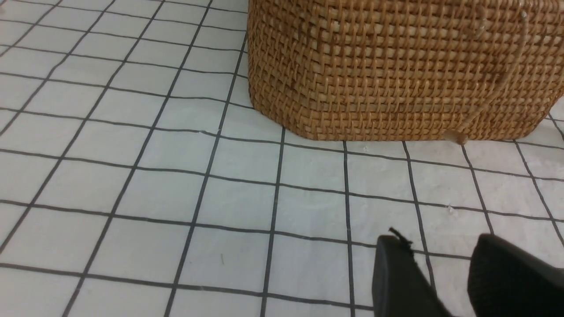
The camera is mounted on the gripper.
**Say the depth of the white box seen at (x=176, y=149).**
I can't spot any white box.

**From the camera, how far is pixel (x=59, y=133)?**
Its depth is about 28.0 centimetres.

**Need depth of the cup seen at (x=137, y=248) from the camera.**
The camera can't see the cup from here.

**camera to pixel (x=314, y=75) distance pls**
Maybe 26.3 centimetres.

